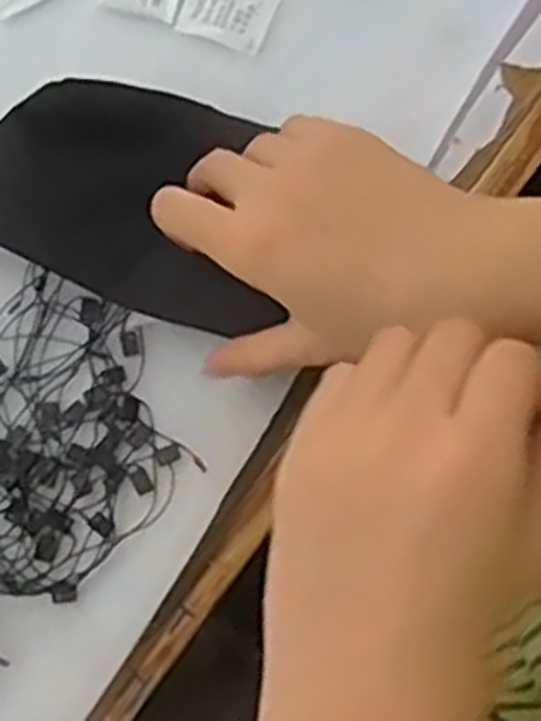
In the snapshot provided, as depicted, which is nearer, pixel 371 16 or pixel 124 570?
pixel 124 570

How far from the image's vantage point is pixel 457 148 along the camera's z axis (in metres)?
0.47

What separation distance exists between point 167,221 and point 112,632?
0.17 m

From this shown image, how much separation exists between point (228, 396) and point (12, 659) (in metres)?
0.14

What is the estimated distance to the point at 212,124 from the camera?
1.467ft

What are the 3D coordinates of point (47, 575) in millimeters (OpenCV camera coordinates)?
(-92, 87, 427)

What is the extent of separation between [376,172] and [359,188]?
1.0 centimetres

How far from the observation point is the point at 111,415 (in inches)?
17.27

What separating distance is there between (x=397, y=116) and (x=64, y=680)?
0.926ft

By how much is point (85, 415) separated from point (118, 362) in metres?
0.03

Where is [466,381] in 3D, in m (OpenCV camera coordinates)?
(0.053, 0.005, 0.290)

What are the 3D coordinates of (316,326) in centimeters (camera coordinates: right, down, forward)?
(1.6, -1.3, 37.4)

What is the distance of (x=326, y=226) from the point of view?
1.164 ft

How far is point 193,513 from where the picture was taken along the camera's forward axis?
43.5cm

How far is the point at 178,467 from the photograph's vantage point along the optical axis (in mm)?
437

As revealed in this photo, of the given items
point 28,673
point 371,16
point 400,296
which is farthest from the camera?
point 371,16

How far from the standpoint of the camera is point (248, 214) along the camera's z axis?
36.9 cm

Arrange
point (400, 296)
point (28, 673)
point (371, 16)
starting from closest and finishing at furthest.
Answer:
1. point (400, 296)
2. point (28, 673)
3. point (371, 16)

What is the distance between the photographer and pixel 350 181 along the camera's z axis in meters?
0.36

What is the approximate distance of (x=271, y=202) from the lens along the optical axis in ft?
1.20

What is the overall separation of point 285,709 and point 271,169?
18.9 centimetres

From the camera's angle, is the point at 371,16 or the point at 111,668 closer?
the point at 111,668
